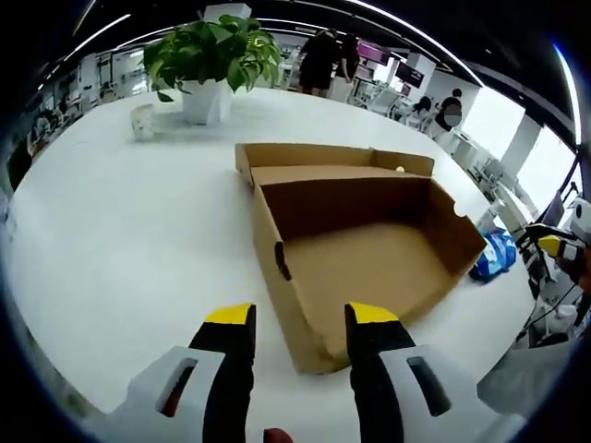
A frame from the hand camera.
Q1. If I'm looking through this camera, how far away is the spot at pixel <285, 72>? Use centimetres. Number only.
A1. 241.7

Q2. Please tell me the depth of the cardboard box at <370, 249> as seen from the camera. Use centimetres. Number only.
A2. 25.8

Q3. From the camera's viewpoint, is the spot at pixel <416, 77> closer in than the spot at pixel <383, 186>? Yes or no?
A3. No.

